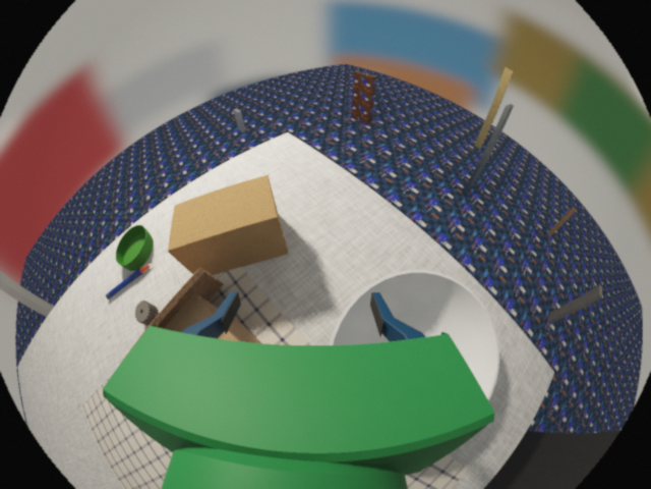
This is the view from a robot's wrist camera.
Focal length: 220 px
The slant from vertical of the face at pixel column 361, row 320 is 37°.
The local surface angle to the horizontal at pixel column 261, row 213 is 0°.
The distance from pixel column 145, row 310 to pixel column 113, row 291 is 0.115 m.
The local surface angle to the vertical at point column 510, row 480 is 0°.
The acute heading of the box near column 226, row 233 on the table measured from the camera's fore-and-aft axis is 73°.
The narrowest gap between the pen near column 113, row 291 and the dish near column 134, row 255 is 0.007 m.
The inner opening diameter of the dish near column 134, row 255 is 0.078 m.
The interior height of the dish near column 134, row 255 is 0.021 m.
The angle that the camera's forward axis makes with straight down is 32°.
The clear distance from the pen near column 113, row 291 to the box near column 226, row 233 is 0.089 m.
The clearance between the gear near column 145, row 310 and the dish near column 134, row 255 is 0.076 m.
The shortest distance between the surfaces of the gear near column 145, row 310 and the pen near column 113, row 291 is 0.059 m.
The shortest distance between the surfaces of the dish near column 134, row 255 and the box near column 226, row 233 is 0.095 m.
